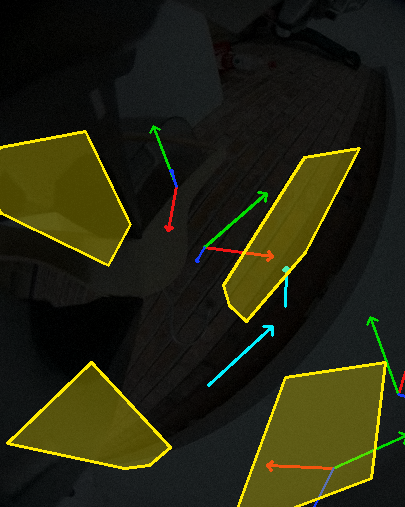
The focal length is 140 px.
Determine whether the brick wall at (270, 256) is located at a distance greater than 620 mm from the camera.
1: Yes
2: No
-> 2
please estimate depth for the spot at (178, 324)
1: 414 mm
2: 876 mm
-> 1
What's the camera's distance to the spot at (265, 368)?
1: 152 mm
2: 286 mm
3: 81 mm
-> 2
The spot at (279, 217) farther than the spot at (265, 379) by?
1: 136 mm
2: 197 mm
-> 1
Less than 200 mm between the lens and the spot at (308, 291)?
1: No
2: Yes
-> 1
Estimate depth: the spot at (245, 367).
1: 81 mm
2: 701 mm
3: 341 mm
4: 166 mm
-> 3
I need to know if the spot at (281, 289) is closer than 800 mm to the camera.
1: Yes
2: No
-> 1
